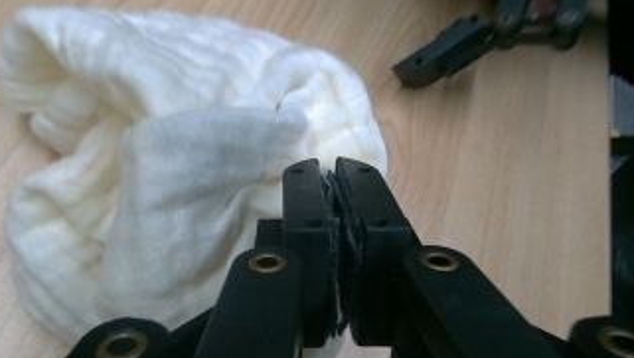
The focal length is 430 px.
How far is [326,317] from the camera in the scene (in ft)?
0.264

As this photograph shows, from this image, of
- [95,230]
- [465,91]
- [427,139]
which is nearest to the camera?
[95,230]

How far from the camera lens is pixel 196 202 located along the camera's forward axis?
0.101 m

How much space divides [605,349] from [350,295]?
42 mm

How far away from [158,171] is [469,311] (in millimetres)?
71

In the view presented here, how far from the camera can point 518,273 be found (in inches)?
7.09

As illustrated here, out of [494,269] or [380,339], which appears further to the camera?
[494,269]

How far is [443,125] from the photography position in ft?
0.682

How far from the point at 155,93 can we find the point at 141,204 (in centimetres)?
2.7

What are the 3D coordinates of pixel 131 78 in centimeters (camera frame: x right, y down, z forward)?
(-4.5, -2.4, 10.3)

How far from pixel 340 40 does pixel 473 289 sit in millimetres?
172

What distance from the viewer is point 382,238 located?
8.0 centimetres

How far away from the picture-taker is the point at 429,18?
0.801ft

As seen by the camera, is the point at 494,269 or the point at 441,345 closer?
the point at 441,345

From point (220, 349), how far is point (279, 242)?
35 mm

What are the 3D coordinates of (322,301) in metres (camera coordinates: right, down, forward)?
(0.001, 0.023, 0.079)

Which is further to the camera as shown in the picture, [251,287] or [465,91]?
[465,91]

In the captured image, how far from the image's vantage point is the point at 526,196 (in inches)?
7.94

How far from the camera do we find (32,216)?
10.8 cm

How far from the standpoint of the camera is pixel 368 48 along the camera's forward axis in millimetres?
219

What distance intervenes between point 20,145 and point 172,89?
8.1 cm

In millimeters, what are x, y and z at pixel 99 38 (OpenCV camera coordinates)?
(-56, -36, 109)

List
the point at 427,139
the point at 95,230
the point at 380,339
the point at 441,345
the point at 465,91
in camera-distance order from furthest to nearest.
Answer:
the point at 465,91, the point at 427,139, the point at 95,230, the point at 380,339, the point at 441,345
